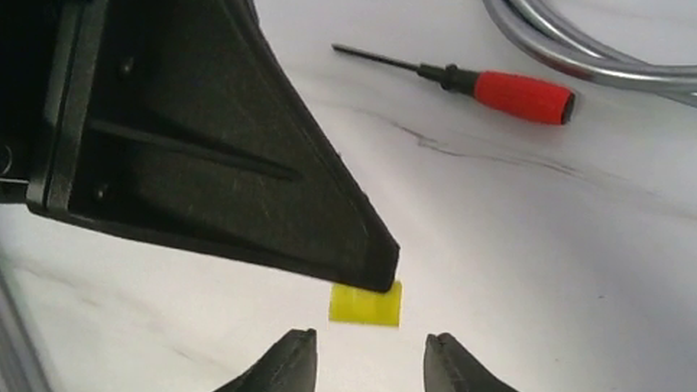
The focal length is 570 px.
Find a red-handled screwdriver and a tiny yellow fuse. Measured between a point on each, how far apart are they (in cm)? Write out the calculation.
Red-handled screwdriver: at (522, 97), depth: about 32.3 cm
Tiny yellow fuse: at (352, 304), depth: about 14.9 cm
Gap across the image: about 14.1 cm
Depth gap = 32.3 - 14.9 = 17.4 cm
Total distance = sqrt(gap across the image^2 + depth gap^2) = sqrt(14.1^2 + 17.4^2) = 22.4 cm
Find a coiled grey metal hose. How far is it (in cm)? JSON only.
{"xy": [528, 22], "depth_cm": 34.7}
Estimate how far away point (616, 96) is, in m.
0.332
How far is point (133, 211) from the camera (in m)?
0.140
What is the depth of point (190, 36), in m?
0.135
